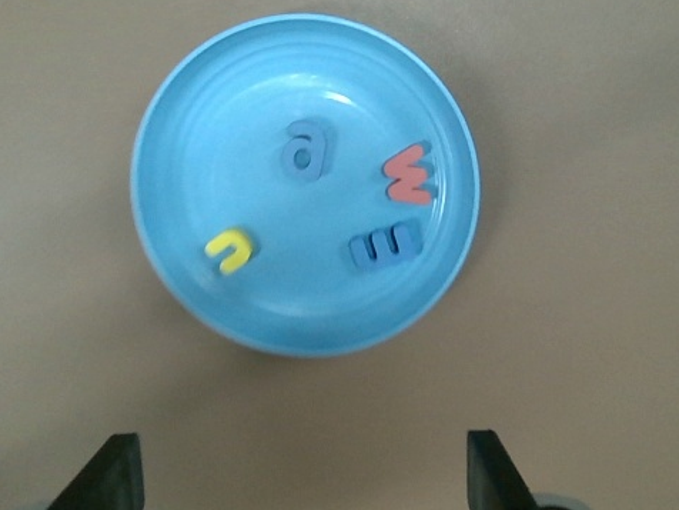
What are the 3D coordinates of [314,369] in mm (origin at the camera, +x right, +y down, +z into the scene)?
(-17, 77, 376)

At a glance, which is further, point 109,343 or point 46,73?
point 109,343

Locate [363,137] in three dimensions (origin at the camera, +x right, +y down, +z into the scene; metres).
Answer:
(0.014, -0.068, 0.319)

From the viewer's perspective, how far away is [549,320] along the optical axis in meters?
0.358

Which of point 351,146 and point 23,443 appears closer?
point 351,146

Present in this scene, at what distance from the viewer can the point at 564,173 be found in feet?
1.073

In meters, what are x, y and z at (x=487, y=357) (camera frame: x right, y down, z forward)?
(0.098, 0.068, 0.368)

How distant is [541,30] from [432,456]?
0.287 metres

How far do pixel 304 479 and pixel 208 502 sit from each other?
7.5cm

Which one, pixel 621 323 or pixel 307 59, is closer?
pixel 307 59

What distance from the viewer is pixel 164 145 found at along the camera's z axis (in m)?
0.314

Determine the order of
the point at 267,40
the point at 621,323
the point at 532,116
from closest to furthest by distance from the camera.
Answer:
the point at 267,40 < the point at 532,116 < the point at 621,323

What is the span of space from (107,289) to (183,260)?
0.214 feet

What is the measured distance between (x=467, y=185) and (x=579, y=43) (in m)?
0.100

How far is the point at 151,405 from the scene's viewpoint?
0.391m

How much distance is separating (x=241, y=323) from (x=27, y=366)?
163 mm

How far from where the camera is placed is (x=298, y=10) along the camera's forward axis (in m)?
0.302

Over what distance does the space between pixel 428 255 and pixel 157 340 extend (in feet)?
0.623

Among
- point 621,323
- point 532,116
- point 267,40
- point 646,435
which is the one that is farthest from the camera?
point 646,435

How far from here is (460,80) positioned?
0.312 metres

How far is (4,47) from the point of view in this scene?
0.315m

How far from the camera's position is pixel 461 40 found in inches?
11.98

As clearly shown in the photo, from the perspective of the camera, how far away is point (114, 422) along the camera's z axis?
39.6 centimetres
